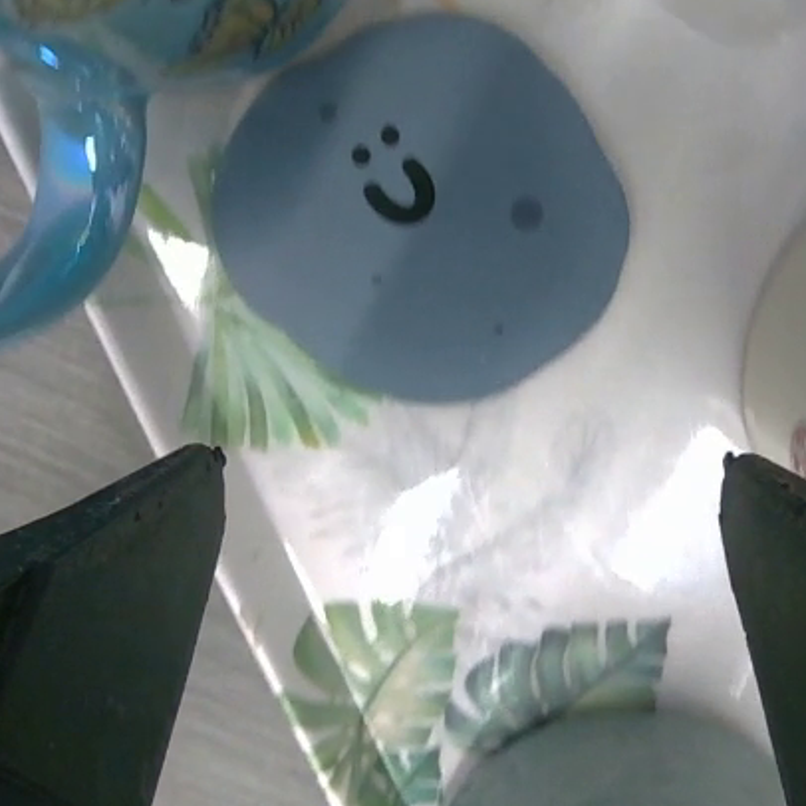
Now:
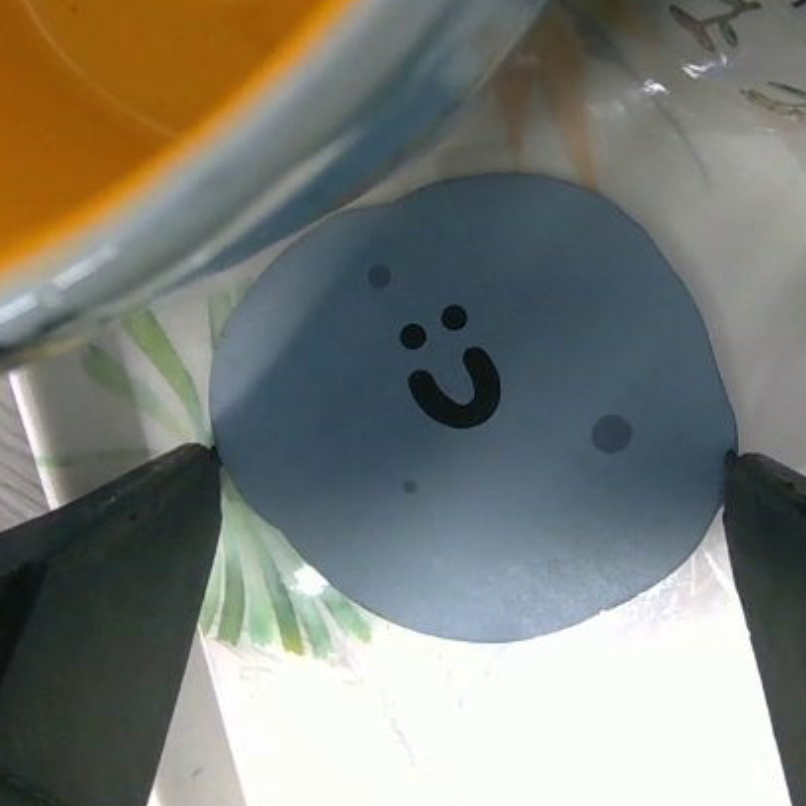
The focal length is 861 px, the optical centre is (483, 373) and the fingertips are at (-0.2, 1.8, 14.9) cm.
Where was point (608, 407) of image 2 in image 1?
[521, 193]
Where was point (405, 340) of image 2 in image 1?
[356, 159]
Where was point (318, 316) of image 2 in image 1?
[286, 151]
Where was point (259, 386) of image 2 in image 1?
[248, 212]
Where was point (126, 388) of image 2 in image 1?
[144, 255]
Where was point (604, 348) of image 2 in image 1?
[504, 142]
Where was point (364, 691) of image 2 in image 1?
[375, 472]
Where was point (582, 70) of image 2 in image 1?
out of view
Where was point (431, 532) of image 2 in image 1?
[400, 316]
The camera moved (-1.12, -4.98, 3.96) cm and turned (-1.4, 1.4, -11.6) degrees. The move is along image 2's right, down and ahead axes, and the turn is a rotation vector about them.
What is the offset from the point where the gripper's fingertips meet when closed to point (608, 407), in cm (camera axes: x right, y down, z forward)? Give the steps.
In image 1: (521, 193)
Lens distortion: small
Corrected for the turn = (521, 193) rotated by (1.4, -1.4, 11.6) degrees = (538, 181)
Disparity in y = 181 − 407 = -226 px
Pixels from centre = 181 − 373 = -192 px
Depth = (focal length × move down − pixels from centre × move ahead) ÷ disparity = (861 × (-4.98) − (-192) × 3.96) ÷ (-226) = (-4287.78 − (-760.32)) ÷ (-226) = -3527.46 ÷ (-226) = 15.6 cm
Right of the camera = (x − centre x) × depth ÷ focal length = (608 − 483) × 15.6 ÷ 861 = 2.3 cm
Down from the camera = (y − centre y) × depth ÷ focal length = (407 − 373) × 15.6 ÷ 861 = 0.6 cm
Offset = (right, down, depth) − fingertips = (2.3, 0.6, 15.6) − (-0.2, 1.8, 14.9) = (2.5, -1.2, 0.7) cm
Would the fingertips close on that exact spot? maybe
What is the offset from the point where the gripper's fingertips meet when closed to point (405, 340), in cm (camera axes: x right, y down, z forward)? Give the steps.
In image 1: (356, 159)
Lens distortion: small
Corrected for the turn = (356, 159) rotated by (1.4, -1.4, 11.6) degrees = (382, 112)
Disparity in y = 112 − 340 = -228 px
Pixels from centre = 112 − 373 = -261 px
Depth = (focal length × move down − pixels from centre × move ahead) ÷ disparity = (861 × (-4.98) − (-261) × 3.96) ÷ (-228) = (-4287.78 − (-1033.56)) ÷ (-228) = -3254.22 ÷ (-228) = 14.3 cm
Right of the camera = (x − centre x) × depth ÷ focal length = (405 − 483) × 14.3 ÷ 861 = -1.3 cm
Down from the camera = (y − centre y) × depth ÷ focal length = (340 − 373) × 14.3 ÷ 861 = -0.5 cm
Offset = (right, down, depth) − fingertips = (-1.3, -0.5, 14.3) − (-0.2, 1.8, 14.9) = (-1.1, -2.3, -0.6) cm
Would the fingertips close on that exact spot? no
